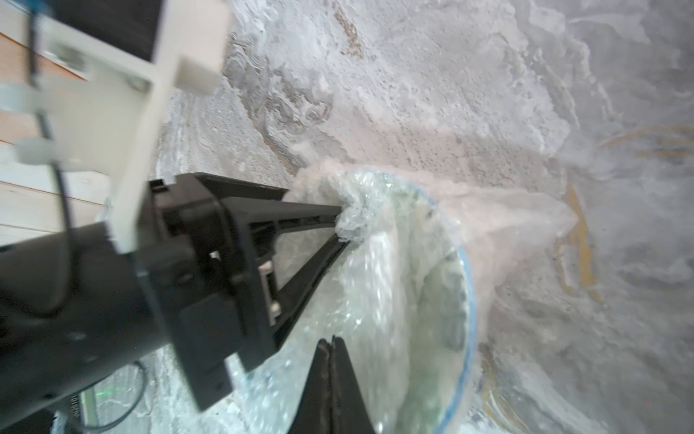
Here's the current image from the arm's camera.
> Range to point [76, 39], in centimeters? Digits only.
7.2
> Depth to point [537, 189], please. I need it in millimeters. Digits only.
131
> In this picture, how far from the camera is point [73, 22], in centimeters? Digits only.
7.1
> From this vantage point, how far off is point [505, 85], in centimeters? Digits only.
15.0
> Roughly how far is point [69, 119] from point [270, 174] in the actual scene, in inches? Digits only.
6.1
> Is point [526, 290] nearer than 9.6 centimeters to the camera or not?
no
